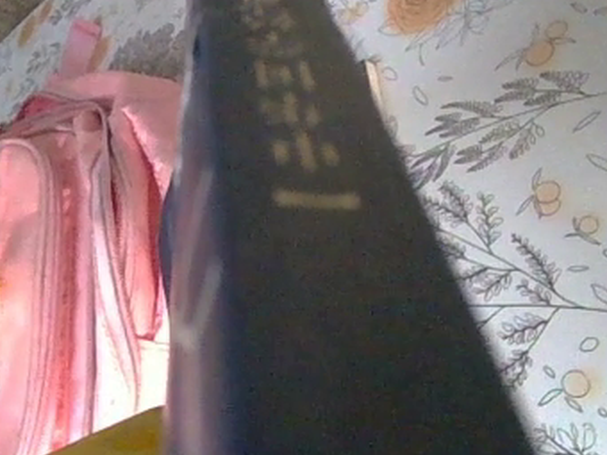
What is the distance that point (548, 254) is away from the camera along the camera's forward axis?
0.873 ft

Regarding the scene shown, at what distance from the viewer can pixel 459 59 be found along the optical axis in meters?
0.317

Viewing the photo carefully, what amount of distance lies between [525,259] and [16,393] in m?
0.228

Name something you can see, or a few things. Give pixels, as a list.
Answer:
- book [320, 281]

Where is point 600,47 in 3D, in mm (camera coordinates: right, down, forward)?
(112, -69, 273)

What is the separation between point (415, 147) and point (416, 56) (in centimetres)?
4.7

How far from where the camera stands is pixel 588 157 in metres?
0.265

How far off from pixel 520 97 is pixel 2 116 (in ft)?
1.889

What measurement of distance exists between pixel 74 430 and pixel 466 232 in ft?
0.619

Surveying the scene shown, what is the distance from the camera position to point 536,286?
26.6 cm

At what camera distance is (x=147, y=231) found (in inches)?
13.62

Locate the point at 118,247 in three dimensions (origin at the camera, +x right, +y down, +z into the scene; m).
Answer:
(-0.091, 0.010, 0.338)

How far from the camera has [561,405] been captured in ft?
0.816

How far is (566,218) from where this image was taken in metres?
0.265

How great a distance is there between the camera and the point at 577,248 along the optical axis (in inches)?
10.22
